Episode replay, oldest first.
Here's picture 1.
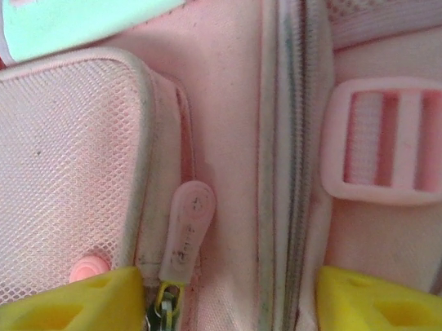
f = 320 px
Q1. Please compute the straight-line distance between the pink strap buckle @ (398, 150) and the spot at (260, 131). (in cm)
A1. 3.7 centimeters

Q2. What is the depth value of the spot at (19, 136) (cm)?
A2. 12.9 centimeters

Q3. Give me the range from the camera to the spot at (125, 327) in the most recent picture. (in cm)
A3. 8.1 centimeters

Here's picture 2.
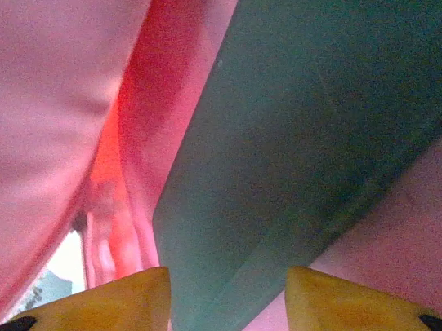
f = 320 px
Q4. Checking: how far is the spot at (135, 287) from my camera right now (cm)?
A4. 7.7 centimeters

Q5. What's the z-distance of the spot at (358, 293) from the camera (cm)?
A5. 7.3 centimeters

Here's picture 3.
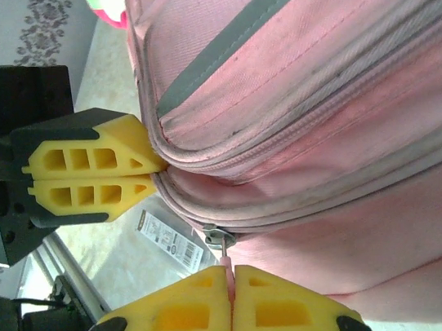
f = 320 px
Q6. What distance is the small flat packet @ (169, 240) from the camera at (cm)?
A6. 31.5 centimeters

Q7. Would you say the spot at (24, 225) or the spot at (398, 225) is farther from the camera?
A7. the spot at (24, 225)

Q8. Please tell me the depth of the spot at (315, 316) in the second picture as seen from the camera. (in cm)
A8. 6.6 centimeters

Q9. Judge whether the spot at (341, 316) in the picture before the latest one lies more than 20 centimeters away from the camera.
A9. no

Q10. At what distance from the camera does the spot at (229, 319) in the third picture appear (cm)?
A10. 6.5 centimeters

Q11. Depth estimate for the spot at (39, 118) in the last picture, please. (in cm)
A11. 18.4 centimeters

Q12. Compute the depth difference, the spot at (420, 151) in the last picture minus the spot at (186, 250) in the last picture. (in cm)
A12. -21.4 centimeters

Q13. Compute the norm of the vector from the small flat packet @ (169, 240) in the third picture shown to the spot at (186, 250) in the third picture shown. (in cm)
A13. 2.5 centimeters

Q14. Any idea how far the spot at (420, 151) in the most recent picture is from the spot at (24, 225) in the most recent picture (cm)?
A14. 18.7 centimeters

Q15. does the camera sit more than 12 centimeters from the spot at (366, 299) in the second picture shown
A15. no

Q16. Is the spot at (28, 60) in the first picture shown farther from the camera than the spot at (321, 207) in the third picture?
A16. yes

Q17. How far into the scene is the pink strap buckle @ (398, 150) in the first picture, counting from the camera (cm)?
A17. 8.4 centimeters

